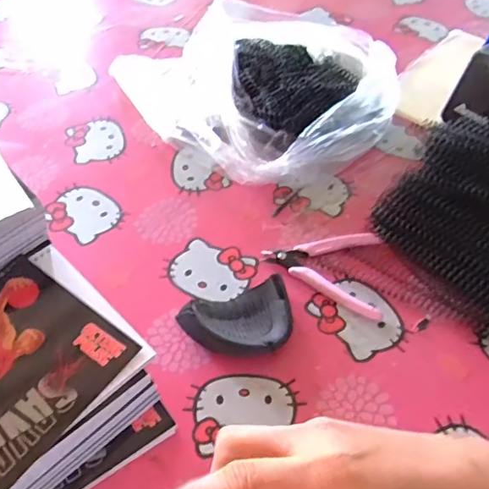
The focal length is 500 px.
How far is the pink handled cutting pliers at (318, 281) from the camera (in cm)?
49.6
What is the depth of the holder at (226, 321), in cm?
45.2
